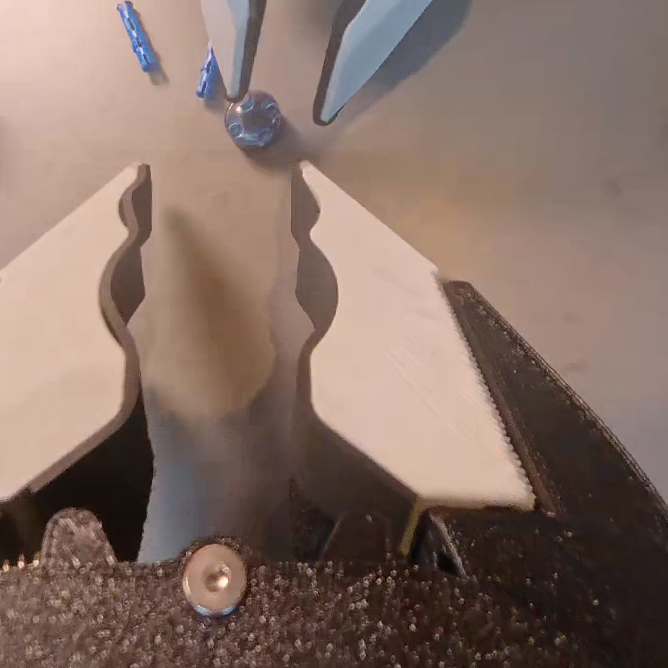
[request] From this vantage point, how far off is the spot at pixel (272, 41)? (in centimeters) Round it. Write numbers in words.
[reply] Fifteen centimetres
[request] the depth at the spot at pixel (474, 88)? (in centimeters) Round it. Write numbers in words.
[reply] Fifteen centimetres
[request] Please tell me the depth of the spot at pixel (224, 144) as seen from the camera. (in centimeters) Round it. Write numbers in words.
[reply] Fifteen centimetres
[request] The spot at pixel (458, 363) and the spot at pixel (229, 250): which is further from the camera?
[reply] The spot at pixel (229, 250)
